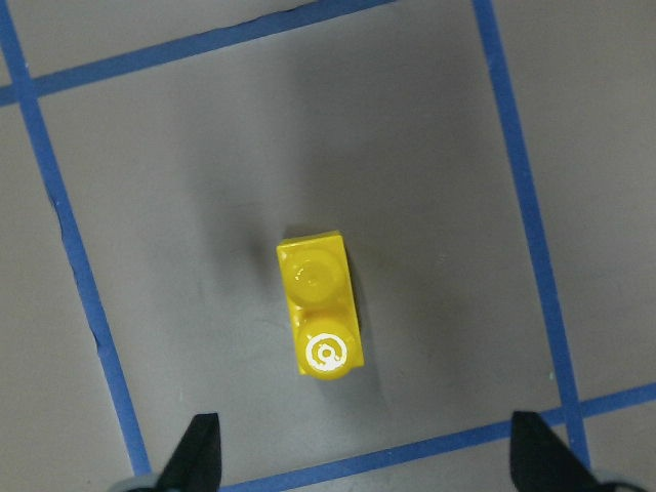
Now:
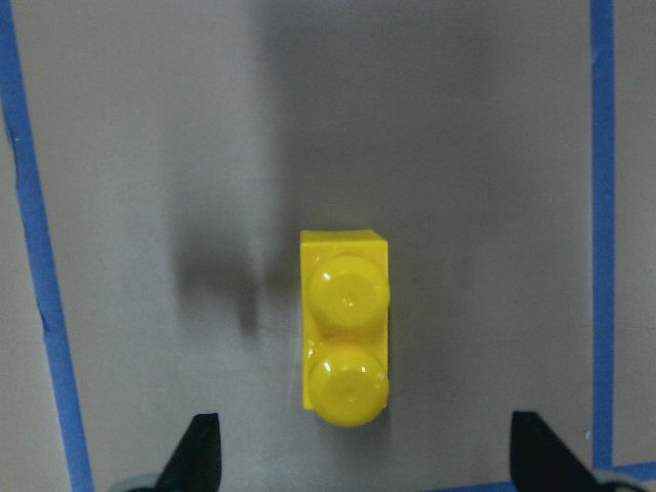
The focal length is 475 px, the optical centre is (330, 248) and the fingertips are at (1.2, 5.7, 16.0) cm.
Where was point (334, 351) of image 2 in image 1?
[313, 325]
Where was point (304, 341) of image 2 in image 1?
[292, 323]
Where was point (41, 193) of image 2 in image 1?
[81, 240]
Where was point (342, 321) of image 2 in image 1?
[311, 298]
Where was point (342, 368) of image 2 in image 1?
[318, 335]
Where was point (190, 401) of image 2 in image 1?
[216, 388]
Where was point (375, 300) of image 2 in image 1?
[332, 278]
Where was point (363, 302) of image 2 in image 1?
[323, 281]
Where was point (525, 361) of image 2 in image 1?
[483, 318]
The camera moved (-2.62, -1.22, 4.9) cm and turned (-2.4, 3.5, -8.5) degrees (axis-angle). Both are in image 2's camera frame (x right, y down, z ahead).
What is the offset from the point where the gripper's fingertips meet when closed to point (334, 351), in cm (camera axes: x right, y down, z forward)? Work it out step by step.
Match in image 1: (313, 325)
Lens distortion: small
Without the rotation = (313, 325) rotated by (2.4, -3.5, 8.5) degrees = (274, 300)
Parallax in x = 274 − 334 = -60 px
Pixels from centre = 274 − 330 = -56 px
Depth = (focal length × move right − pixels from centre × move ahead) ÷ parallax = (475 × (-2.62) − (-56) × 4.9) ÷ (-60) = (-1244.5 − (-274.4)) ÷ (-60) = -970.1 ÷ (-60) = 16.2 cm
Right of the camera = (x − centre x) × depth ÷ focal length = (334 − 330) × 16.2 ÷ 475 = 0.1 cm
Down from the camera = (y − centre y) × depth ÷ focal length = (351 − 248) × 16.2 ÷ 475 = 3.5 cm
Offset = (right, down, depth) − fingertips = (0.1, 3.5, 16.2) − (1.2, 5.7, 16.0) = (-1.1, -2.2, 0.2) cm
Would closing now pinch that exact spot? no
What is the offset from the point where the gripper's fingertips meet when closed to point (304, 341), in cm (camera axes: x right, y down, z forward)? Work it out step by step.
Match in image 1: (292, 323)
Lens distortion: small
Without the rotation = (292, 323) rotated by (2.4, -3.5, 8.5) degrees = (254, 295)
Parallax in x = 254 − 304 = -50 px
Pixels from centre = 254 − 330 = -76 px
Depth = (focal length × move right − pixels from centre × move ahead) ÷ parallax = (475 × (-2.62) − (-76) × 4.9) ÷ (-50) = (-1244.5 − (-372.4)) ÷ (-50) = -872.1 ÷ (-50) = 17.4 cm
Right of the camera = (x − centre x) × depth ÷ focal length = (304 − 330) × 17.4 ÷ 475 = -1.0 cm
Down from the camera = (y − centre y) × depth ÷ focal length = (341 − 248) × 17.4 ÷ 475 = 3.4 cm
Offset = (right, down, depth) − fingertips = (-1.0, 3.4, 17.4) − (1.2, 5.7, 16.0) = (-2.2, -2.3, 1.4) cm
Would closing now pinch that exact spot? no
